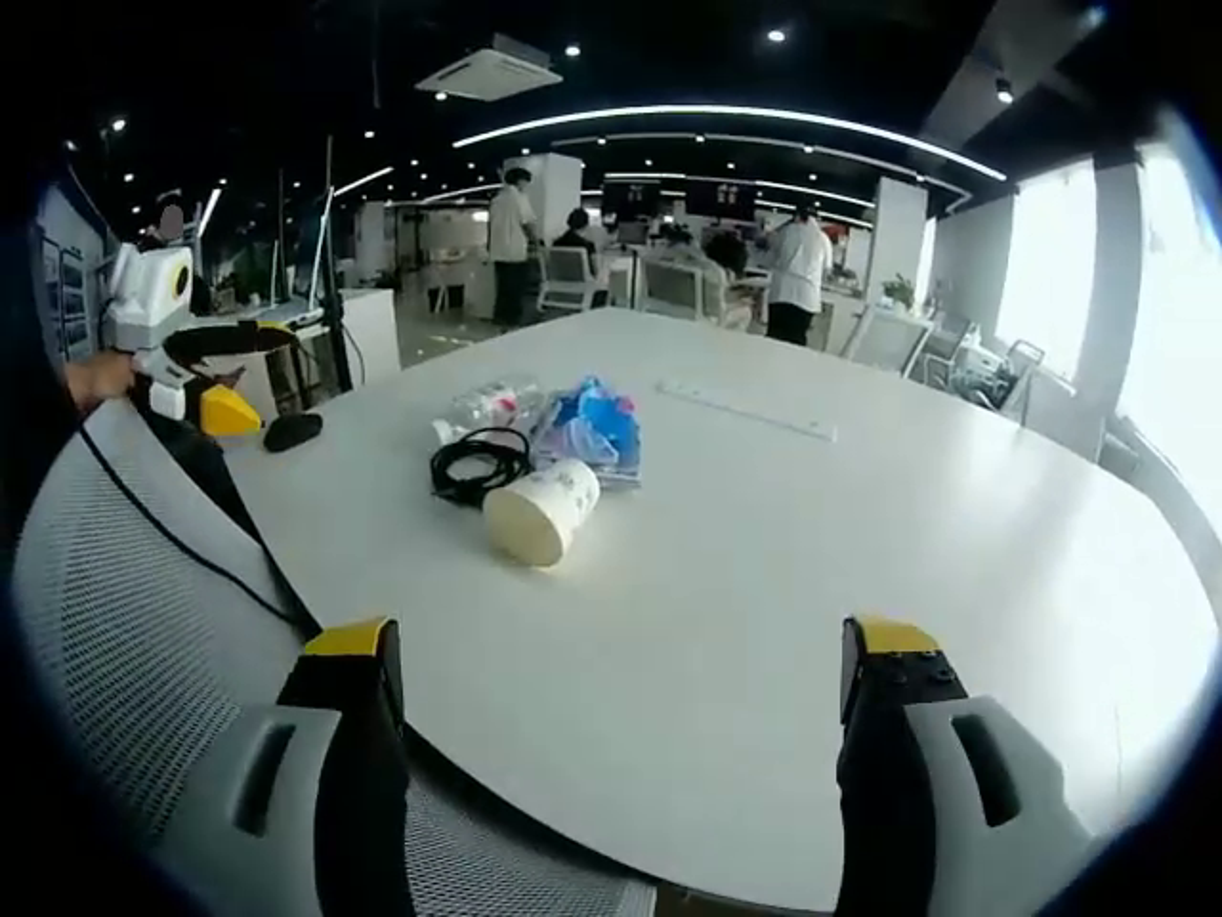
How wide do my fingers need to spread to hold the paper cup? Measure in inches. Number only. 2.7
What's the distance from my viewpoint to the paper cup? Measure in inches. Number only. 11.4
